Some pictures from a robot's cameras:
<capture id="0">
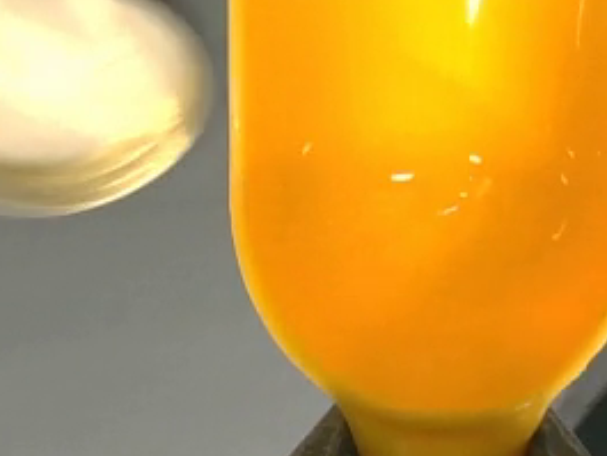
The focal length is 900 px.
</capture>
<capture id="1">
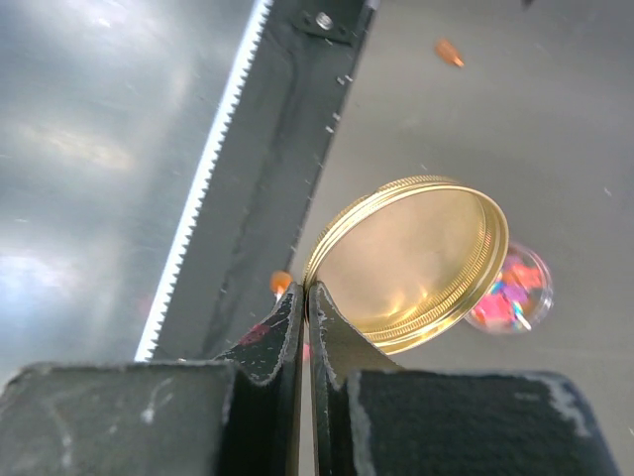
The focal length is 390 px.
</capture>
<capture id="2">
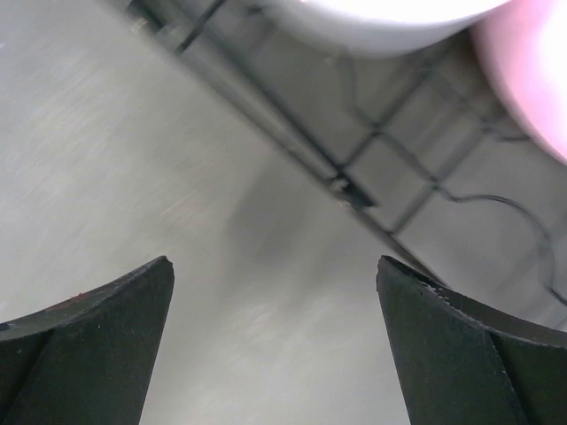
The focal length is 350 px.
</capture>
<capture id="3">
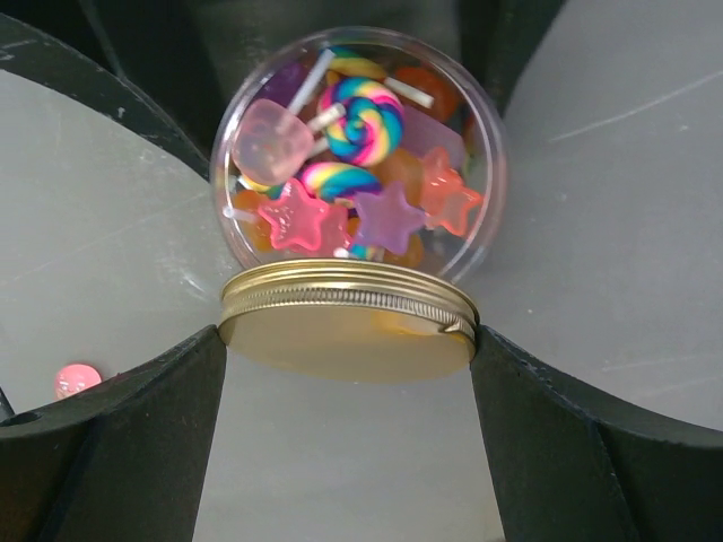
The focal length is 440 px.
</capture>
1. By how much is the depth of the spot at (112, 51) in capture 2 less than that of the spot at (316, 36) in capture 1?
24.1 centimetres.
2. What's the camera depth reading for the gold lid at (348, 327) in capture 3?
12.3 centimetres.
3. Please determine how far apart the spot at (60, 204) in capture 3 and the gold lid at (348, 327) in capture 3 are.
13.8 centimetres.
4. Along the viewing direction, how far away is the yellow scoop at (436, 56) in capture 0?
10.5 centimetres.
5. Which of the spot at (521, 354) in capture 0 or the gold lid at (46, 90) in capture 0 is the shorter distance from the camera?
The spot at (521, 354) in capture 0.
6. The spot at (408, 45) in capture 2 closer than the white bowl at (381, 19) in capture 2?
No.
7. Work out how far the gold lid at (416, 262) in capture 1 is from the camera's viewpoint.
16.0 centimetres.
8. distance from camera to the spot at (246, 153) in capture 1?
42.3 centimetres.
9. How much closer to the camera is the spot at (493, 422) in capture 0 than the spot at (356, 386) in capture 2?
10.5 centimetres.
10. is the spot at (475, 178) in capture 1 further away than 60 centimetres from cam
No.
